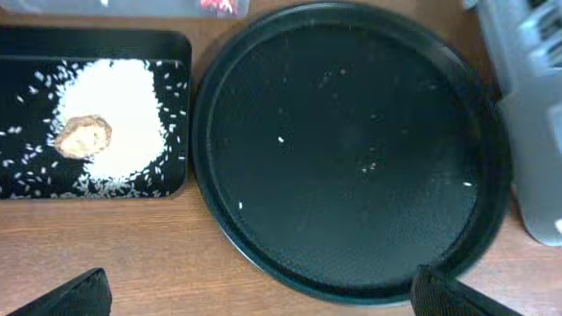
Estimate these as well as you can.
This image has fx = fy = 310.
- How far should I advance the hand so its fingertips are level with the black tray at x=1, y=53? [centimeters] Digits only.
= 30.0
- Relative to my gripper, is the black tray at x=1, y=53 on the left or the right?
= left
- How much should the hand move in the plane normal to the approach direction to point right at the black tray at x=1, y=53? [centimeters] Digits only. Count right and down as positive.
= [-29.6, -4.1]
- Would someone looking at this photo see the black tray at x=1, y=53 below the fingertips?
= no
